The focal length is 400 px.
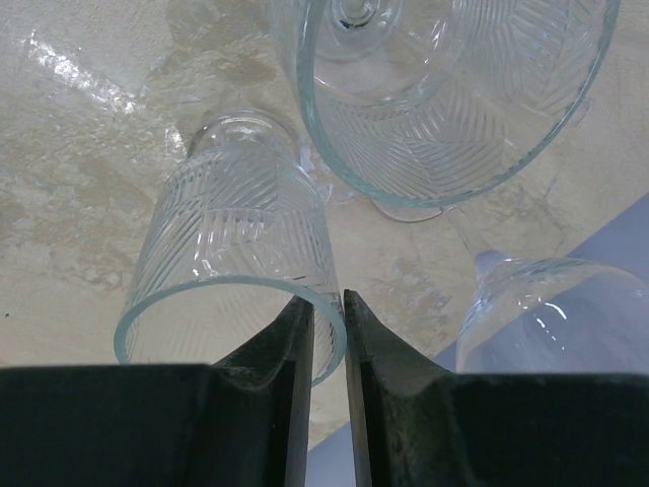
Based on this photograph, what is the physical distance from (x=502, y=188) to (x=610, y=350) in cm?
13.7

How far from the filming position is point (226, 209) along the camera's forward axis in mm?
121

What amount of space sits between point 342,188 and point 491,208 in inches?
4.16

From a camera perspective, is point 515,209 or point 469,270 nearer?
point 515,209

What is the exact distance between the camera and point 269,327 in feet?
0.339

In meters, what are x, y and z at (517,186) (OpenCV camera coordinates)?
(0.119, -0.041, 0.255)

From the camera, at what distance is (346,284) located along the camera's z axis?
0.279 metres

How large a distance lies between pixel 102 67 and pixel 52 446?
0.585 feet

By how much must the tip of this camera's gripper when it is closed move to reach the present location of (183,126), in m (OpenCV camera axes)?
(-0.069, -0.076, 0.037)

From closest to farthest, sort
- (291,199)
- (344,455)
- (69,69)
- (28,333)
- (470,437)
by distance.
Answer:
(470,437), (291,199), (69,69), (28,333), (344,455)

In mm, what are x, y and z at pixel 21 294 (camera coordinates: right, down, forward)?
(-180, 26, 228)

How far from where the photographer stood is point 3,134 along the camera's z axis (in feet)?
0.566

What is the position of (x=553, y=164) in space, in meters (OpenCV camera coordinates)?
(0.140, -0.054, 0.250)

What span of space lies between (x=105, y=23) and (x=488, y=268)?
183 millimetres

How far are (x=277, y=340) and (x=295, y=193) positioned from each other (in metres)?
0.061

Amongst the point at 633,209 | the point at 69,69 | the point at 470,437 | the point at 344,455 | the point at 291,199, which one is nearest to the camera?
the point at 470,437

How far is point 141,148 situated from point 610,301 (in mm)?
209

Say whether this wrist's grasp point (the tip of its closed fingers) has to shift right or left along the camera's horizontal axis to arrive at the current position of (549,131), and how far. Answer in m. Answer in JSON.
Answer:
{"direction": "right", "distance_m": 0.054}

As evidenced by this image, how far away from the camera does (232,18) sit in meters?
0.163

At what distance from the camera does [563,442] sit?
0.030 meters

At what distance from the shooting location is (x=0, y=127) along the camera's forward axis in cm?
17.0

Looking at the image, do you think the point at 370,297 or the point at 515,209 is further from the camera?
the point at 370,297

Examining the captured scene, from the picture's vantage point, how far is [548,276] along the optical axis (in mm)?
147

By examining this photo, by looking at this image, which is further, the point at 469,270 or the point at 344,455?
the point at 344,455

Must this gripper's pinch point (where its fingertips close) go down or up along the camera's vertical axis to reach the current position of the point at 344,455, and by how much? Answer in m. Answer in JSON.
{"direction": "down", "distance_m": 0.199}

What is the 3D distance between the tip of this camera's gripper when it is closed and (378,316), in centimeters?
16.8

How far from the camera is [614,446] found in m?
0.030
